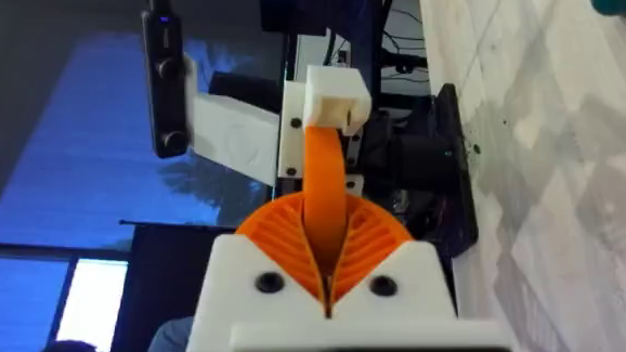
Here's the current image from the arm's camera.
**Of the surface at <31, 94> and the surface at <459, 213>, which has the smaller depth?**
the surface at <459, 213>

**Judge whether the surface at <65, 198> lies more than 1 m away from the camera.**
yep

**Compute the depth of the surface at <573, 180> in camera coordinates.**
about 0.26 m

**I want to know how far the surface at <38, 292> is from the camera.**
about 2.06 m

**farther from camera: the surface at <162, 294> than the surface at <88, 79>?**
nope

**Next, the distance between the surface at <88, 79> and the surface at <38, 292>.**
about 1.27 m

